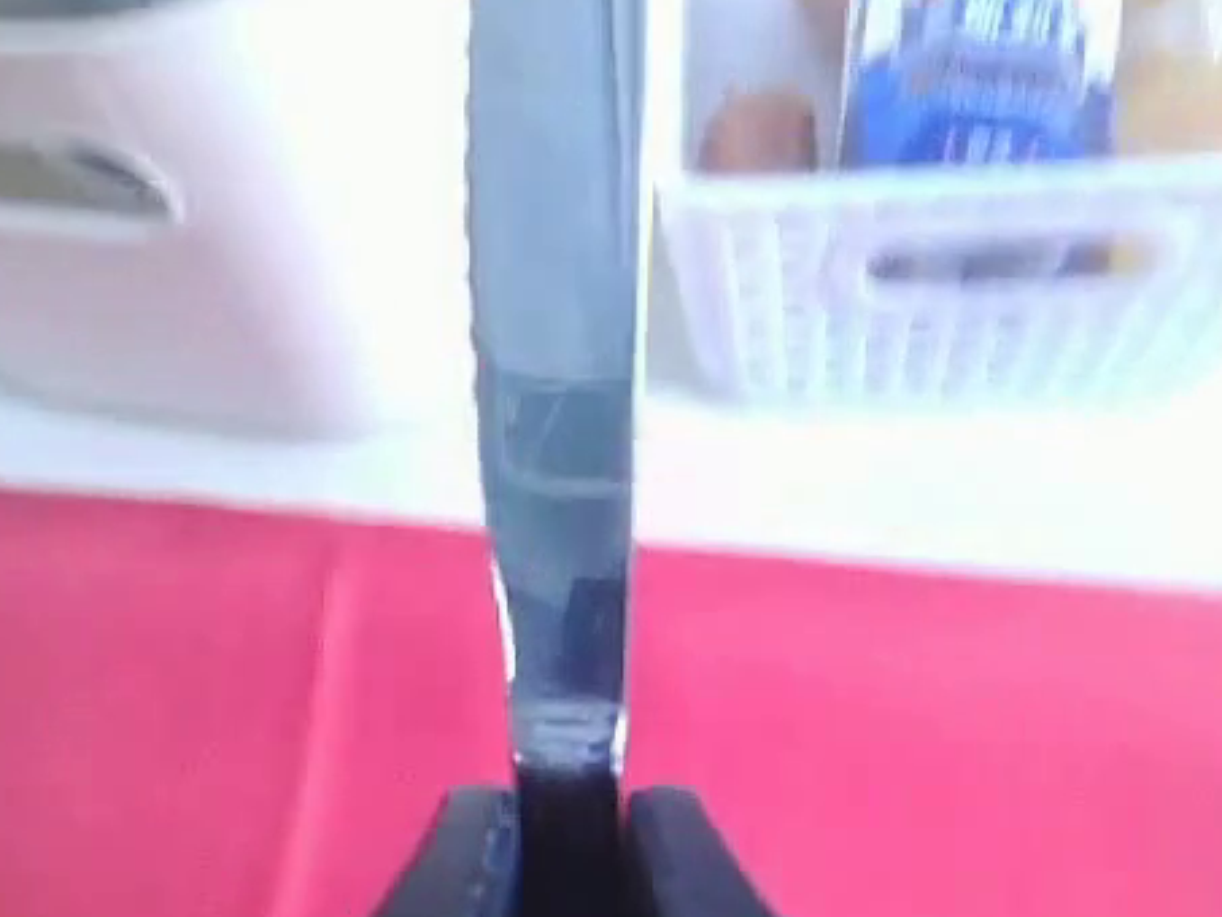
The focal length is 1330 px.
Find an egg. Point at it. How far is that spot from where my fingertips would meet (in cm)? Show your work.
Where the fingertips would meet: at (579, 889), depth ≈ 12.0 cm
Egg: at (762, 130), depth ≈ 32.6 cm
Ahead = object depth - fingertip depth = 32.6 - 12.0 = 20.6 cm
Right of the fingertips ≈ 4.7 cm
Down from the fingertips ≈ -12.8 cm
Straight-line distance = sqrt(ahead^2 + right^2 + down^2) = sqrt(20.6^2 + 4.7^2 + (-12.8)^2) = 24.7 cm
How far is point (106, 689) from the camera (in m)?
0.32
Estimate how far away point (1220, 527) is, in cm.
29.9
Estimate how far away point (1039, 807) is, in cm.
27.8
